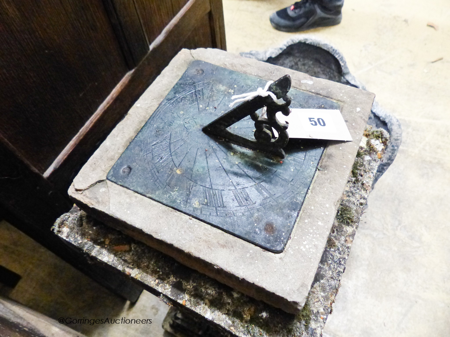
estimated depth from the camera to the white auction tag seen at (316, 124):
59.3 centimetres
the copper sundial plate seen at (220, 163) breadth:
23.2 centimetres
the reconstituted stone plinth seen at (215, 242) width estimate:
34.1 centimetres
